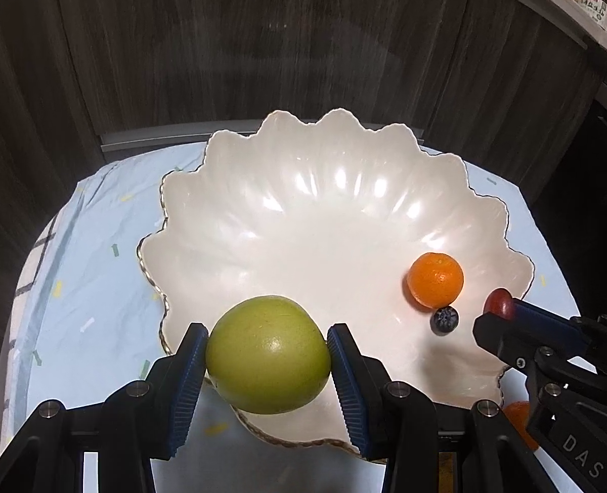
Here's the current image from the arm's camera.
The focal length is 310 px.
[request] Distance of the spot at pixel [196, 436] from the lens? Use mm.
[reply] 162 millimeters
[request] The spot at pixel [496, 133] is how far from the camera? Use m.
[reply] 0.531 meters
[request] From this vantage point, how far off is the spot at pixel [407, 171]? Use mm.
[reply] 286 millimeters
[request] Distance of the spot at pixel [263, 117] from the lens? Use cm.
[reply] 46.4 centimeters
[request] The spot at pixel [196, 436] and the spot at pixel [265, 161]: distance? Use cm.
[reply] 22.4 centimeters
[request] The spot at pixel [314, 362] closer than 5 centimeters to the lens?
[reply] no
